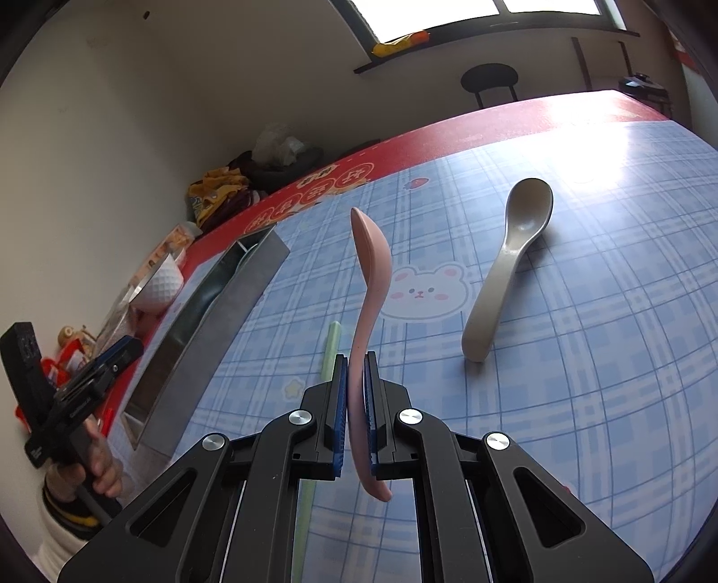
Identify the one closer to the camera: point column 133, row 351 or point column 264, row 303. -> point column 133, row 351
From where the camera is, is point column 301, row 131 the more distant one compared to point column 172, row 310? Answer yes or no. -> yes
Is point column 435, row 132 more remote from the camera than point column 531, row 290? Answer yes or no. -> yes
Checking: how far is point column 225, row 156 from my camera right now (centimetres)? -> 118.8
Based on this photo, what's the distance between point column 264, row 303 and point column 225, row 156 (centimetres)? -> 130.5
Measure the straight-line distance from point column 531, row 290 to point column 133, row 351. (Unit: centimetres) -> 31.5
